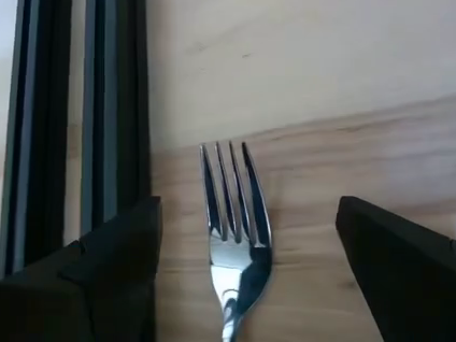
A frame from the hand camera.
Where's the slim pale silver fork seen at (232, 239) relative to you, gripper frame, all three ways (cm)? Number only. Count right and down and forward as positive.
(-0.6, 1.6, 0.9)
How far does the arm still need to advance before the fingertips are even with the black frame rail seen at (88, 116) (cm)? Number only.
4.7
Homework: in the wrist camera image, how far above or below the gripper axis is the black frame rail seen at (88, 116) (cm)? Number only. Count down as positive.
-1.9
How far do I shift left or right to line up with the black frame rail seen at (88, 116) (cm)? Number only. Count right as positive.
-6.6
